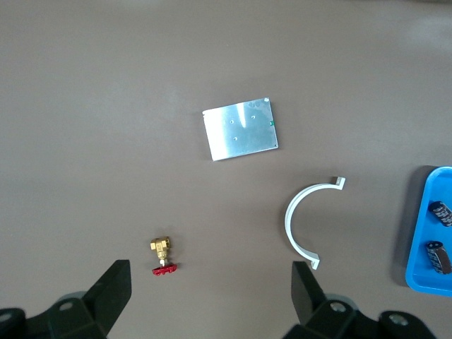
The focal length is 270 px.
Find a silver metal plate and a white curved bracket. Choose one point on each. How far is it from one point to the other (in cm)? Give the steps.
Silver metal plate: pixel (239, 128), depth ≈ 52.7 cm
White curved bracket: pixel (311, 256), depth ≈ 56.6 cm
Difference across the image ≈ 29.9 cm
Depth difference = 56.6 - 52.7 = 3.9 cm
Straight-line distance = √(difference across the image² + depth difference²) = √(29.9² + 3.9²) = 30.2 cm
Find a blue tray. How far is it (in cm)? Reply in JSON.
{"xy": [422, 279], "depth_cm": 57.2}
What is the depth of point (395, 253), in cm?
58.3
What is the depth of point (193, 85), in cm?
55.8
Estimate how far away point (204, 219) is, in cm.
58.8
